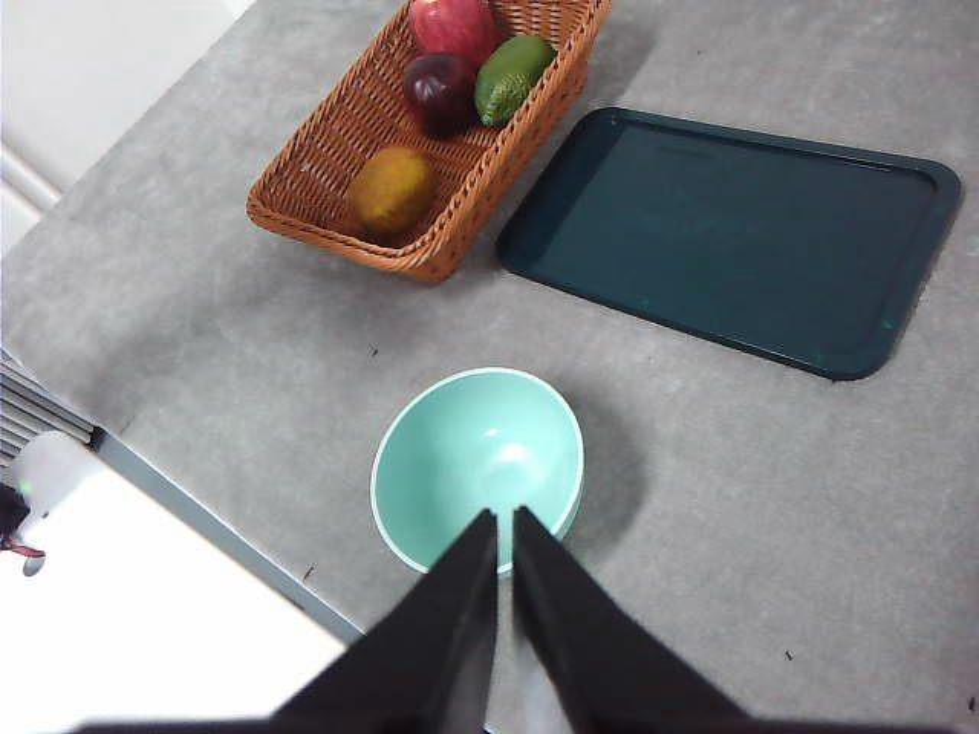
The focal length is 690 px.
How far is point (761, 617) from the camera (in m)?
0.34
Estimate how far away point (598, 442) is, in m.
0.41
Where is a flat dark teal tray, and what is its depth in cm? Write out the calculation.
Location: (735, 236)
Opposite edges: (548, 163), (924, 284)
Apparent size = √((924 − 548)² + (284 − 163)²) = 395 px
Physical size ≈ 26.9 cm
Distance = focal length × physical size / apparent size = 690 × 26.9 / 395 = 47.0 cm
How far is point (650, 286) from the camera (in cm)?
44.8
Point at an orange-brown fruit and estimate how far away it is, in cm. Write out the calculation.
Location: (393, 187)
Opposite edges: (360, 224), (426, 158)
Apparent size = √((426 − 360)² + (224 − 158)²) = 93 px
Physical size ≈ 6.9 cm
Distance = focal length × physical size / apparent size = 690 × 6.9 / 93 = 51.2 cm
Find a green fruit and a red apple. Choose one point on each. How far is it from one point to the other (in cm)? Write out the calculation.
Green fruit: at (513, 78), depth ≈ 51.6 cm
Red apple: at (455, 25), depth ≈ 55.1 cm
Gap across the image ≈ 7.3 cm
Depth gap = 55.1 − 51.6 = 3.5 cm
Straight-line distance = √(gap across the image² + depth gap²) = √(7.3² + 3.5²) = 8.1 cm
